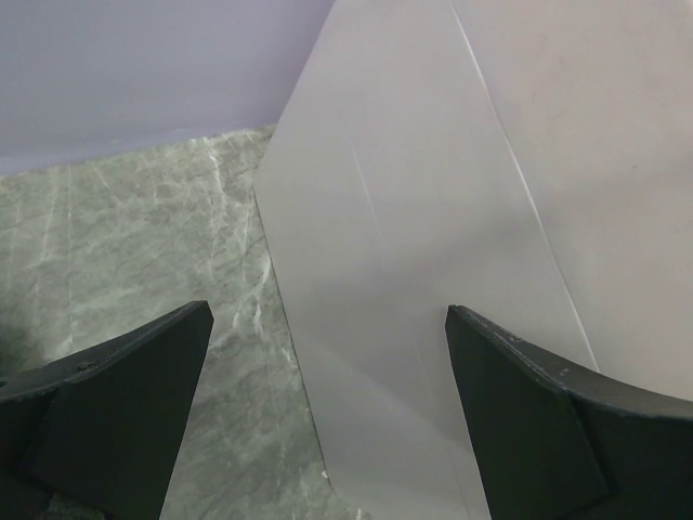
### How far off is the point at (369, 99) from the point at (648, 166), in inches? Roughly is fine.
Looks like 4 in.

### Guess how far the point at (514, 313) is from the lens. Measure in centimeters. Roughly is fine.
I'd estimate 13 cm.

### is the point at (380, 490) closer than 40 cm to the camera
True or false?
True

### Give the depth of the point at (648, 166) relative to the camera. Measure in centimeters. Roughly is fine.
10 cm or so.

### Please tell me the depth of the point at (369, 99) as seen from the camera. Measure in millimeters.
I'd estimate 181 mm.

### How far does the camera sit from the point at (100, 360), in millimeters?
That's 90 mm.

